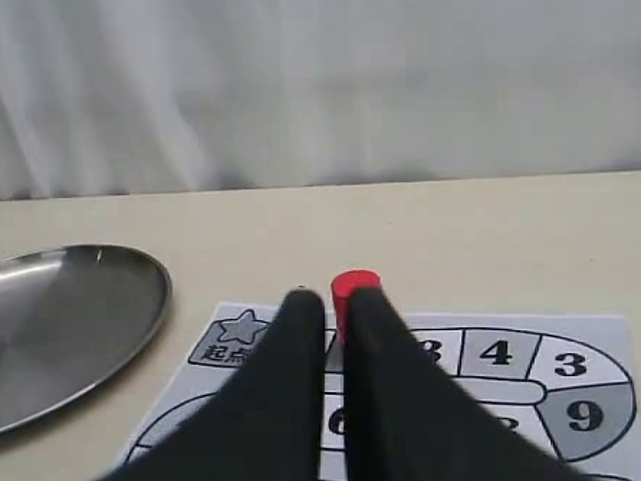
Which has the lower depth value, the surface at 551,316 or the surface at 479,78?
The surface at 551,316.
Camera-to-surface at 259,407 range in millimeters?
About 80 mm.
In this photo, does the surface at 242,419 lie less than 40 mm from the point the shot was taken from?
No.
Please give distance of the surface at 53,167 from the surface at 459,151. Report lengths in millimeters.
About 477 mm.
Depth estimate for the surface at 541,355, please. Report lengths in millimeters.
About 461 mm.
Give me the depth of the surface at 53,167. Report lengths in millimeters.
About 844 mm.
